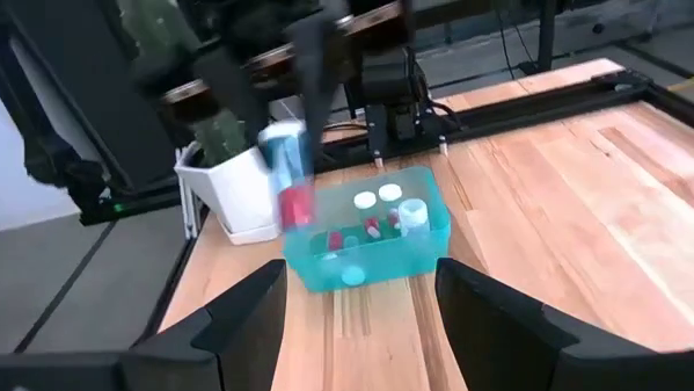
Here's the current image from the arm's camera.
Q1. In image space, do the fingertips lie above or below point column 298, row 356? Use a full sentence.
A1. The fingertips appear above point column 298, row 356 in the image.

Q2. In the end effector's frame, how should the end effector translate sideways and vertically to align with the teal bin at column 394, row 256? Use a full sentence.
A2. The in-plane displacement from the gripper axis to the teal bin at column 394, row 256 amounts to 57 millimetres right and 135 millimetres down.

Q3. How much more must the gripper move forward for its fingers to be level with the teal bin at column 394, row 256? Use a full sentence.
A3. Counting only the direction the gripper points, the teal bin is ahead of the jaw tips by 265 millimetres.

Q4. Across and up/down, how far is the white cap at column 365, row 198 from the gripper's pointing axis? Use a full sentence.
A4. The in-plane displacement from the gripper axis to the white cap at column 365, row 198 amounts to 31 millimetres right and 96 millimetres down.

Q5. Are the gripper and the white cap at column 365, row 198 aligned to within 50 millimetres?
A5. no

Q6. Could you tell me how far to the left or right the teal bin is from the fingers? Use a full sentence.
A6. Measured left/right from the fingertips, the teal bin sits 57 millimetres right.

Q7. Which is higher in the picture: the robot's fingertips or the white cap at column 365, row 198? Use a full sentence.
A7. In the picture, the white cap at column 365, row 198 appears higher than the robot's fingertips.

